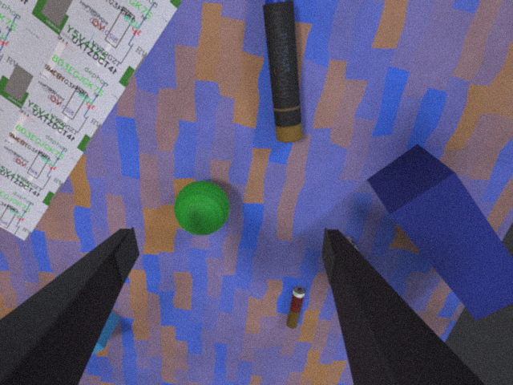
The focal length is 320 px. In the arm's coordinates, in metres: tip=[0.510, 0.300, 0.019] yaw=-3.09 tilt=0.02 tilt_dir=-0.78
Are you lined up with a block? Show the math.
Block: at (447, 229)
Where the gripper would land: (241, 171)
Error right in the image: about 0.132 m
Error up in the image: about -0.017 m
Image right, in the arm's axes = (cos(yaw), sin(yaw)) = (cos(-3.09), sin(-3.09)) = (-0.999, -0.052)
Image up, in the arm's axes = (-sin(yaw), cos(yaw)) = (0.052, -0.999)
Move = error right * image right + error up * image up = 0.132 * (-0.999, -0.052) + (-0.017) * (0.052, -0.999) = (-0.133, 0.010) m
Goal = tip + move = (0.510, 0.300) + (-0.133, 0.010) = (0.377, 0.310) m
Length of the move = sqrt((-0.133)^2 + 0.010^2) = 0.133 m
Lined up (within 0.02 m)? 0.133 >= 0.02, so no
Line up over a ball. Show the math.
Ball: at (201, 208)
Where the gripper would land: (241, 171)
Error right in the image: about -0.024 m
Error up in the image: about -0.011 m
Image right, in the arm's axes = (cos(yaw), sin(yaw)) = (cos(-3.09), sin(-3.09)) = (-0.999, -0.052)
Image up, in the arm's axes = (-sin(yaw), cos(yaw)) = (0.052, -0.999)
Move = error right * image right + error up * image up = -0.024 * (-0.999, -0.052) + (-0.011) * (0.052, -0.999) = (0.023, 0.012) m
Goal = tip + move = (0.510, 0.300) + (0.023, 0.012) = (0.533, 0.312) m
Length of the move = sqrt(0.023^2 + 0.012^2) = 0.026 m
Lined up to begin with (within 0.02 m)? 0.026 >= 0.02, so no
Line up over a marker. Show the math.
Marker: at (283, 68)
Where the gripper would land: (241, 171)
Error right in the image: about 0.029 m
Error up in the image: about 0.074 m
Image right, in the arm's axes = (cos(yaw), sin(yaw)) = (cos(-3.09), sin(-3.09)) = (-0.999, -0.052)
Image up, in the arm's axes = (-sin(yaw), cos(yaw)) = (0.052, -0.999)
Move = error right * image right + error up * image up = 0.029 * (-0.999, -0.052) + 0.074 * (0.052, -0.999) = (-0.025, -0.075) m
Goal = tip + move = (0.510, 0.300) + (-0.025, -0.075) = (0.485, 0.225) m
Length of the move = sqrt((-0.025)^2 + (-0.075)^2) = 0.079 m
Lined up to begin with (within 0.02 m)? 0.079 >= 0.02, so no
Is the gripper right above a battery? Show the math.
Battery: at (295, 306)
Where the gripper would land: (241, 171)
Error right in the image: about 0.046 m
Error up in the image: about -0.128 m
Image right, in the arm's axes = (cos(yaw), sin(yaw)) = (cos(-3.09), sin(-3.09)) = (-0.999, -0.052)
Image up, in the arm's axes = (-sin(yaw), cos(yaw)) = (0.052, -0.999)
Move = error right * image right + error up * image up = 0.046 * (-0.999, -0.052) + (-0.128) * (0.052, -0.999) = (-0.053, 0.125) m
Goal = tip + move = (0.510, 0.300) + (-0.053, 0.125) = (0.457, 0.425) m
Length of the move = sqrt((-0.053)^2 + 0.125^2) = 0.136 m
Lined up (within 0.02 m)? 0.136 >= 0.02, so no
